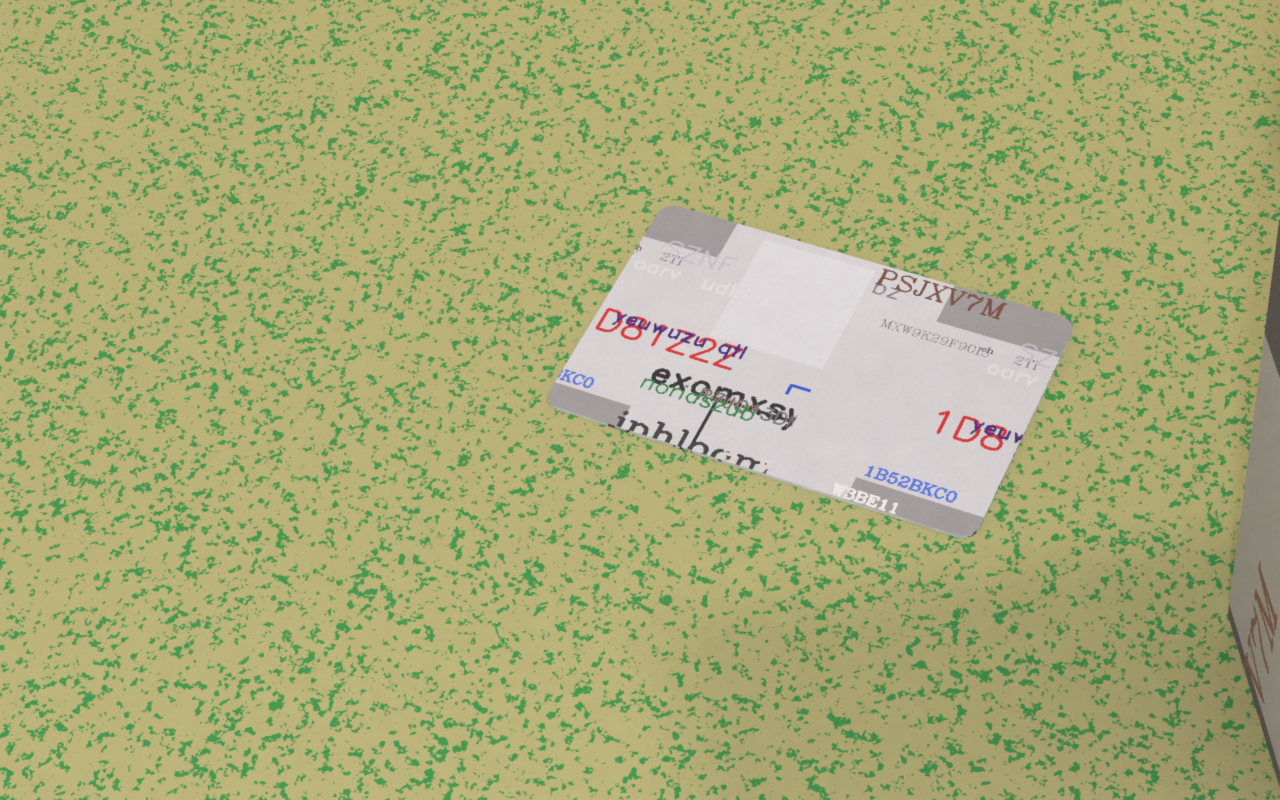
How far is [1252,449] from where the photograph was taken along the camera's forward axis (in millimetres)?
424

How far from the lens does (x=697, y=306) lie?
0.518m

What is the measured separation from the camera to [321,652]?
1.568 feet

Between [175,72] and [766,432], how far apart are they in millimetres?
162

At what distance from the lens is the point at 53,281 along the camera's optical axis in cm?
54.0

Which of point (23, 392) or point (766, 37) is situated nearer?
point (23, 392)

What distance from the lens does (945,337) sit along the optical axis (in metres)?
0.507

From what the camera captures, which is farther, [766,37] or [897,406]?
[766,37]

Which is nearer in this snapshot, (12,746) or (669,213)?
(12,746)

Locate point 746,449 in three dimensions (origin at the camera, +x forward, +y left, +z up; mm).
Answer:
(495, -20, -9)

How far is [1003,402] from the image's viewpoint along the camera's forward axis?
0.496m

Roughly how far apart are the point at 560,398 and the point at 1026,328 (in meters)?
0.088

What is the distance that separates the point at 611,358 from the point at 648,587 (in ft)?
0.173

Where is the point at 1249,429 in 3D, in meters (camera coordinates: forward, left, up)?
(0.488, -0.110, -0.005)

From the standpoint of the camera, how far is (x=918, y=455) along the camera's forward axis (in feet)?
1.610

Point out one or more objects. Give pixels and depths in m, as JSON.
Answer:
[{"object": "card", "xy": [815, 369], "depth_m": 0.506}]

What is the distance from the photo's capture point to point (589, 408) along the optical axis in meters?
0.505

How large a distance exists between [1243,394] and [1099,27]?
0.324 feet
